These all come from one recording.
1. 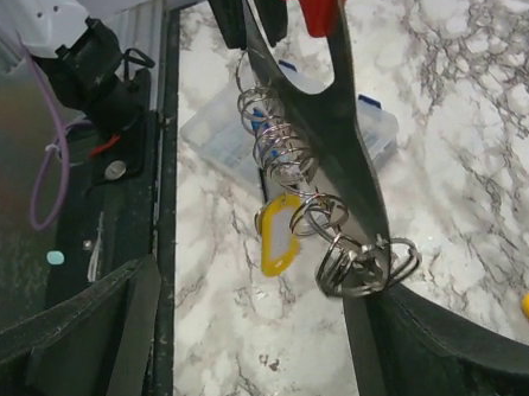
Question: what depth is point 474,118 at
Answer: 17.8 inches.

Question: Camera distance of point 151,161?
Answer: 22.4 inches.

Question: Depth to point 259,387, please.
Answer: 14.7 inches.

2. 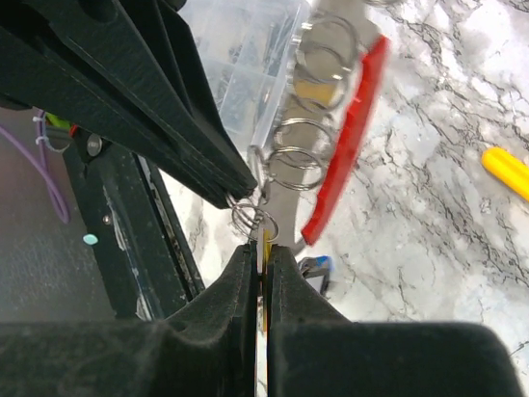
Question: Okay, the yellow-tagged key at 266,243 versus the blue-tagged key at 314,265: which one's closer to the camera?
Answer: The yellow-tagged key.

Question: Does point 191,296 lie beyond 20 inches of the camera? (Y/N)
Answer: N.

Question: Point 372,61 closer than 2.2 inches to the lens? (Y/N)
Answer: N.

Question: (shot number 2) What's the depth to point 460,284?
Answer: 10.7 inches.

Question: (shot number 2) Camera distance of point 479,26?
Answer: 10.6 inches.

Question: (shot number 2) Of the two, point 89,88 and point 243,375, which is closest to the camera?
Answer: Point 243,375.

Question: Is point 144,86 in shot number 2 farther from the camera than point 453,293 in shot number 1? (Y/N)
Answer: N.

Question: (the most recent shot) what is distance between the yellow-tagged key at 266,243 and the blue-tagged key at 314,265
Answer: 7.7 inches.

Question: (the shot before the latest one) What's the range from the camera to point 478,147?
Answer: 17.0 inches.

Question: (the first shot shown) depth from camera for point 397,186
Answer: 17.2 inches.

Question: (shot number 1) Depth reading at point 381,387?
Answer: 4.0 inches.

